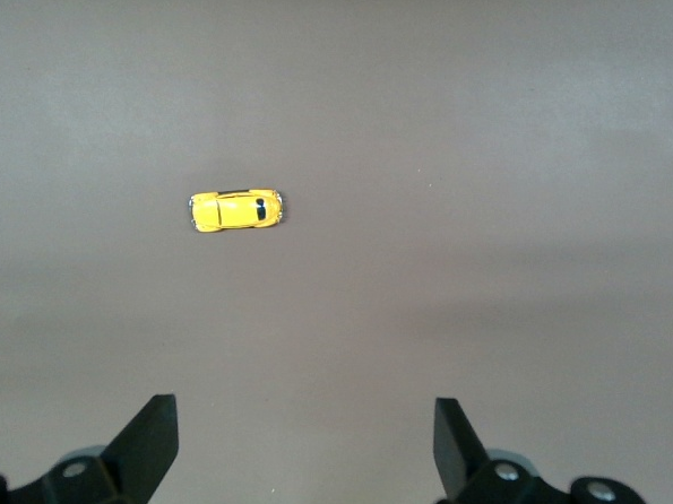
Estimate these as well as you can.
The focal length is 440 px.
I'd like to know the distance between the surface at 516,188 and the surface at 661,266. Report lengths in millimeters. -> approximately 223 millimeters
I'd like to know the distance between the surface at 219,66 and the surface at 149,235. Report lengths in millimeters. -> approximately 225 millimeters
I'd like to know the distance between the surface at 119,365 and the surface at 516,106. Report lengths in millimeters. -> approximately 608 millimeters
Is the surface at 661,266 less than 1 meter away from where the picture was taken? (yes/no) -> yes
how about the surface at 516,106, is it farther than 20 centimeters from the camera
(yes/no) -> yes
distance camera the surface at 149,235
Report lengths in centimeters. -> approximately 55.2 centimeters
